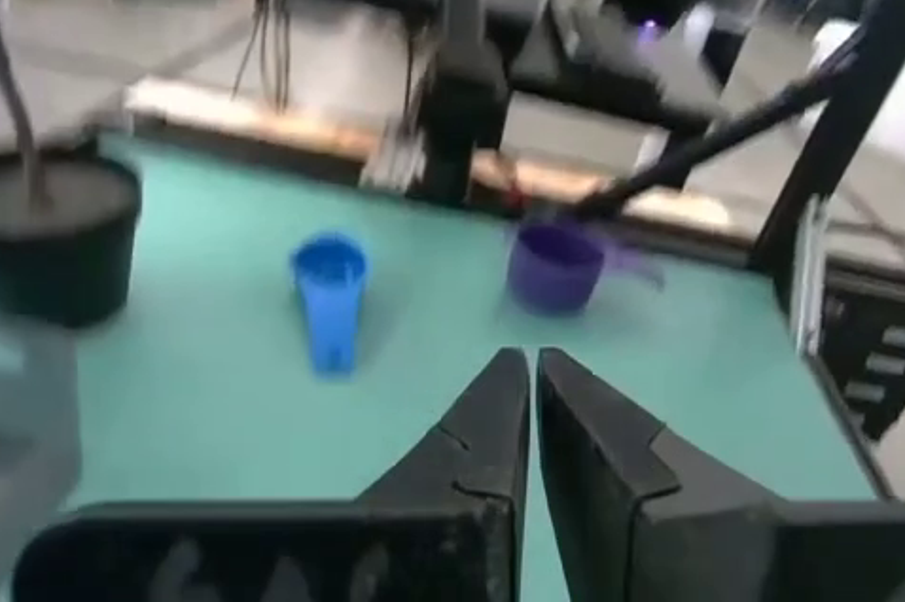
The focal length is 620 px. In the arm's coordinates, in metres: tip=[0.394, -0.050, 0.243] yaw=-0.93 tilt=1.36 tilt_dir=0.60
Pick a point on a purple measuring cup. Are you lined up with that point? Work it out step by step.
Purple measuring cup: pixel (561, 258)
Spot straight below the gripper: below the image
Gap right in the image ≈ 0.106 m
Gap up in the image ≈ 0.383 m
Image right, in the arm's axes = (cos(yaw), sin(yaw)) = (cos(-0.93), sin(-0.93)) = (0.598, -0.802)
Image up, in the arm's axes = (-sin(yaw), cos(yaw)) = (0.802, 0.598)
Move = gap right × image right + gap up × image up = 0.106 × (0.598, -0.802) + 0.383 × (0.802, 0.598) = (0.371, 0.144) m
Goal = tip + move = (0.394, -0.050) + (0.371, 0.144) = (0.765, 0.094) m
Length of the move = √(0.371² + 0.144²) = 0.398 m
Lined up (within 0.02 m)? 0.398 ≥ 0.02, so no
